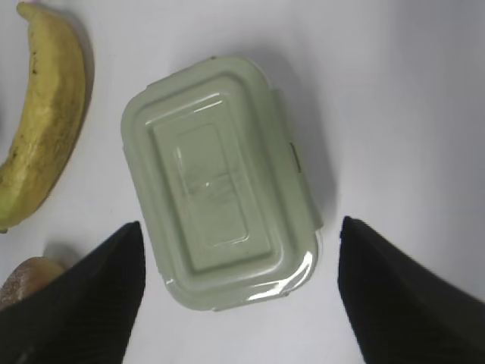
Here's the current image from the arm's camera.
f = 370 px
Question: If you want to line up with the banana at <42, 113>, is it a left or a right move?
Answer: left

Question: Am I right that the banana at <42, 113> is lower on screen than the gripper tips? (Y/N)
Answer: N

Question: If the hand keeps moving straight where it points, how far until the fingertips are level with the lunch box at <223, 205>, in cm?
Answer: 8.5 cm

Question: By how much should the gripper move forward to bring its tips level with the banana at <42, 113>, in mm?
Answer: 175 mm

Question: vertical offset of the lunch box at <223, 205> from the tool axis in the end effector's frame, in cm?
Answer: down 3.4 cm

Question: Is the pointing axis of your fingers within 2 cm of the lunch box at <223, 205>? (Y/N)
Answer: N

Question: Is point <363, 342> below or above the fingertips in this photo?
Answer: below

